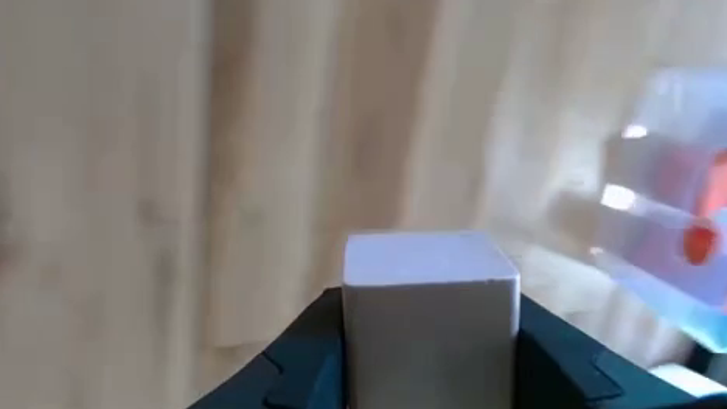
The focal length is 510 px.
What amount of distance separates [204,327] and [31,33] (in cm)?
11.5

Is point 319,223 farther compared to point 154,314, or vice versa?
point 319,223

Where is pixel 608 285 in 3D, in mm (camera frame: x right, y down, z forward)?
(163, 54, 330)

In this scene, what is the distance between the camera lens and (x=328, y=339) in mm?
80

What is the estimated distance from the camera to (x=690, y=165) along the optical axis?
0.250 meters

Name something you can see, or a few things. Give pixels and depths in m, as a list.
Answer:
- tan cube (426,333): 0.082 m

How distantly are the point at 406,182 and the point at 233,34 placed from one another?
94mm

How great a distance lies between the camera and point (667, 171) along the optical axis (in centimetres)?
26.2

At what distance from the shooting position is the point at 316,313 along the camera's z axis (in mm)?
92

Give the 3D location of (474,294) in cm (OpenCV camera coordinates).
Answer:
(1.8, 1.5, 8.1)

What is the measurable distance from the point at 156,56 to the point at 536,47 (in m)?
0.163

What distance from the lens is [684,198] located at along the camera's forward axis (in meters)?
0.251

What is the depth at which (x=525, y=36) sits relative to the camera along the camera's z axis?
0.226 meters

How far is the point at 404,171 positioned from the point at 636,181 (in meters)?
0.148

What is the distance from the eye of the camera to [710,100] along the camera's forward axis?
0.843ft

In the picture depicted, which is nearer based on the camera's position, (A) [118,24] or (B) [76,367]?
(A) [118,24]

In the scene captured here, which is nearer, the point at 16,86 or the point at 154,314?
the point at 16,86

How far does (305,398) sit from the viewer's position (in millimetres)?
62
